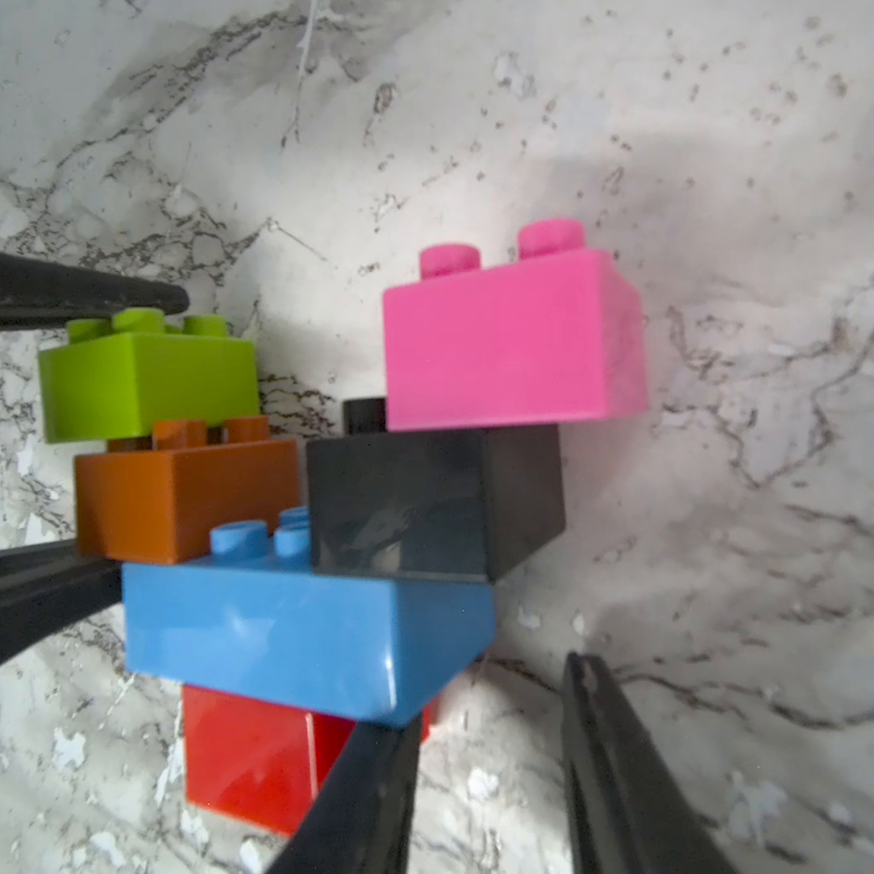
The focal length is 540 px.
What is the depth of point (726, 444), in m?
0.092
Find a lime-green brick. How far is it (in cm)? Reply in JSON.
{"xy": [147, 384], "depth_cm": 10.6}
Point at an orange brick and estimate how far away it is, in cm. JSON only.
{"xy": [171, 493], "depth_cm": 9.8}
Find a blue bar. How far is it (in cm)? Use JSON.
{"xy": [288, 626], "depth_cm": 8.3}
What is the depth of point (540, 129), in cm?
11.0
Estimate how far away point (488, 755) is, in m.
0.105
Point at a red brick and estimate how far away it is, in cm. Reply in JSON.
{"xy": [239, 751], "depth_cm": 9.5}
